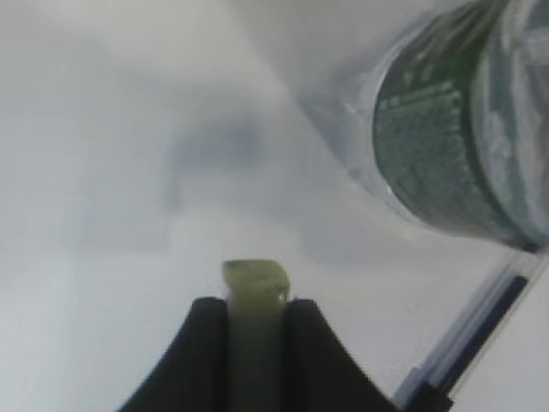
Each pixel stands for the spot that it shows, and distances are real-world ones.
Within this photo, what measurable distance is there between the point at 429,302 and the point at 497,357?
0.029 metres

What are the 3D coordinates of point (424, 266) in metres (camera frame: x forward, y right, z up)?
(0.196, 0.047, -0.019)

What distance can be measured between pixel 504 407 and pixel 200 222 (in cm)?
11.4

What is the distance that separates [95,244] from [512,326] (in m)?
0.133

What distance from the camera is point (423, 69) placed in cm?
13.1

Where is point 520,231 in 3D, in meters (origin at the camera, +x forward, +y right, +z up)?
(0.111, 0.043, -0.004)

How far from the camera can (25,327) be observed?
17.9 centimetres

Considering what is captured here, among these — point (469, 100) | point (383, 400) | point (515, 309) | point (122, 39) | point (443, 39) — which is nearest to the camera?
point (383, 400)

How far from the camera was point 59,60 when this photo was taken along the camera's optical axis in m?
0.174

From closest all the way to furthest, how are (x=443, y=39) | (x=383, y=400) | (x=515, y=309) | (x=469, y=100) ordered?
(x=383, y=400), (x=469, y=100), (x=443, y=39), (x=515, y=309)

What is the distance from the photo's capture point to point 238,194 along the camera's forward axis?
0.185 metres

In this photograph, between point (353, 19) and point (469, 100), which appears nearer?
point (469, 100)

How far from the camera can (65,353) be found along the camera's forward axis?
0.182m

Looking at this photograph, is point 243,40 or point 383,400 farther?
point 243,40

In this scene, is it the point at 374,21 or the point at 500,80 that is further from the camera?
the point at 374,21

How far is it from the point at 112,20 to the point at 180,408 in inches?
5.05

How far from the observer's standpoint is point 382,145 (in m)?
0.152

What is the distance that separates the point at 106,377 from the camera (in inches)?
7.25

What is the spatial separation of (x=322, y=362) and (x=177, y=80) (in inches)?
4.36

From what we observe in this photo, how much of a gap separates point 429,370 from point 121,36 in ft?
0.456

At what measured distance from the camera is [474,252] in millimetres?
198

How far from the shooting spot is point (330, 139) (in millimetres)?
188

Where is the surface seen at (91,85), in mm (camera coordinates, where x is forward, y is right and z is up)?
(176, -53, 35)
